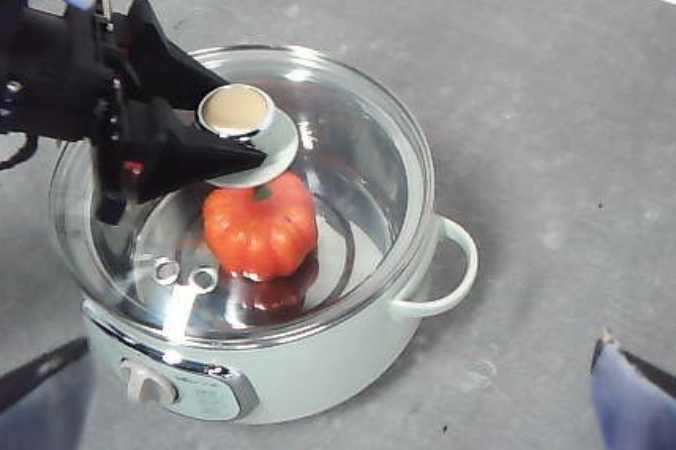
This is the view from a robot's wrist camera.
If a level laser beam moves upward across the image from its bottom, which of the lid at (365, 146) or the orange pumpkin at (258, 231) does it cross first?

the orange pumpkin

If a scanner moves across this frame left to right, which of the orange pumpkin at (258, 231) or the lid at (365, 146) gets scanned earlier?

the orange pumpkin

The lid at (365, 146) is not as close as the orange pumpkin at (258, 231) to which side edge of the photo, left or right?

left

